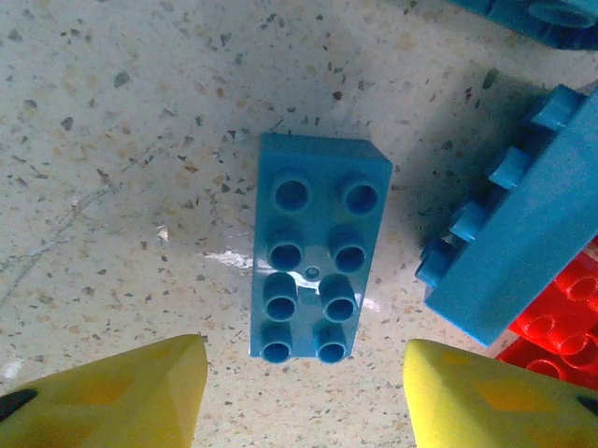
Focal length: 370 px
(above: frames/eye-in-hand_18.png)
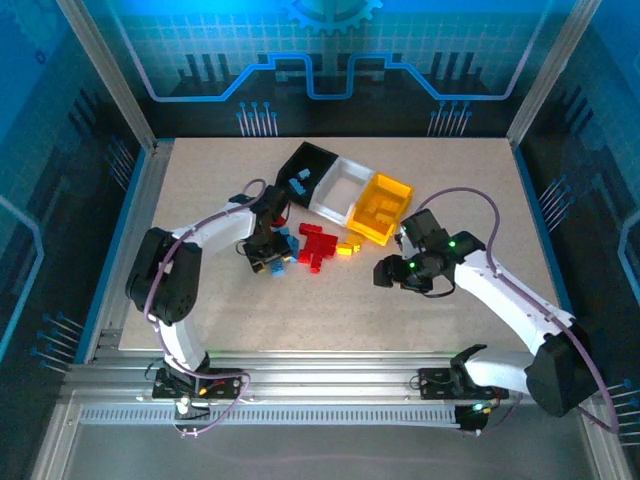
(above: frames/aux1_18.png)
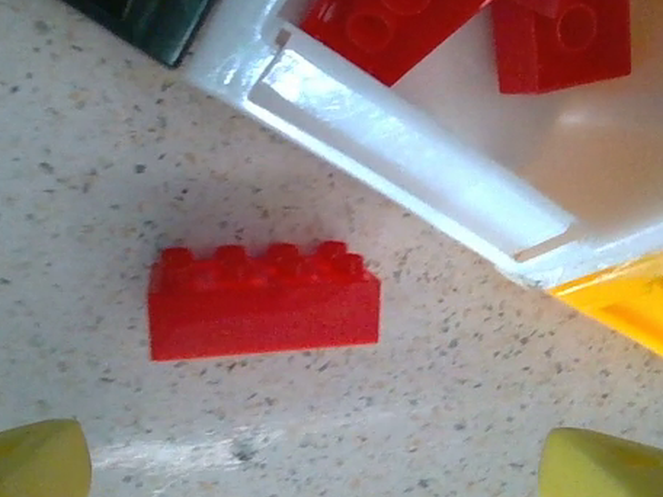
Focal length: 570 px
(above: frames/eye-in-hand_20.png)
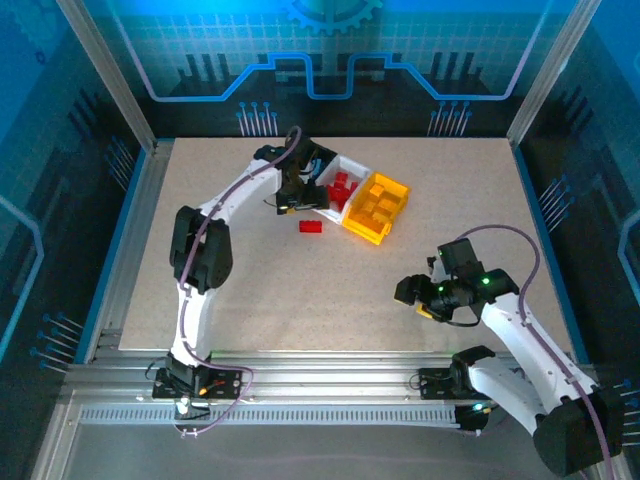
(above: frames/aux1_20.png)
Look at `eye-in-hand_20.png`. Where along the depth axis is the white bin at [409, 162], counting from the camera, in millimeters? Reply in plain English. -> The white bin at [409, 162] has a depth from the camera of 141 mm.
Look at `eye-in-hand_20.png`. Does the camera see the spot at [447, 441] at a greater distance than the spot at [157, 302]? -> Yes
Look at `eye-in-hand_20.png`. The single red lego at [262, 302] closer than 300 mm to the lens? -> Yes
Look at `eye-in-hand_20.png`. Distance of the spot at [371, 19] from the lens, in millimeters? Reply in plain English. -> Seen from the camera, the spot at [371, 19] lies at a depth of 148 mm.
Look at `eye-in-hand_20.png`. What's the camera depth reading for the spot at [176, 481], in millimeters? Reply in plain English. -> The z-distance from the camera to the spot at [176, 481] is 192 mm.
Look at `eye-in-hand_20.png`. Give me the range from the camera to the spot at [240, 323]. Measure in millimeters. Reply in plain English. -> Seen from the camera, the spot at [240, 323] lies at a depth of 151 mm.
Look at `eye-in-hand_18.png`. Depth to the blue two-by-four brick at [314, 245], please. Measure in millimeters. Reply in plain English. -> The range from the camera to the blue two-by-four brick at [314, 245] is 92 mm.
